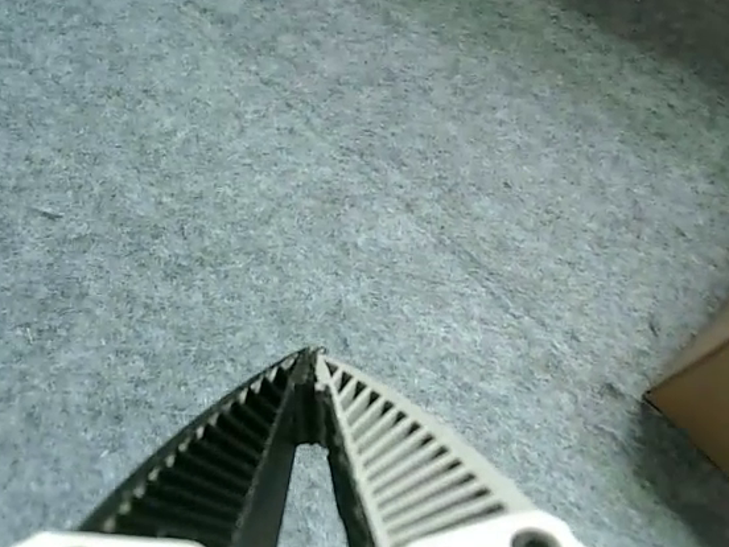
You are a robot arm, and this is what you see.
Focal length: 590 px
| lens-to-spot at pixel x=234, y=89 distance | 27.5 cm |
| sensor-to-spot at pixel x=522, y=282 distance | 24.4 cm |
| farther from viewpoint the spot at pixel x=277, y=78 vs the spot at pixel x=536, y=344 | The spot at pixel x=277, y=78 |
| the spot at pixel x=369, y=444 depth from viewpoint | 10.2 cm |
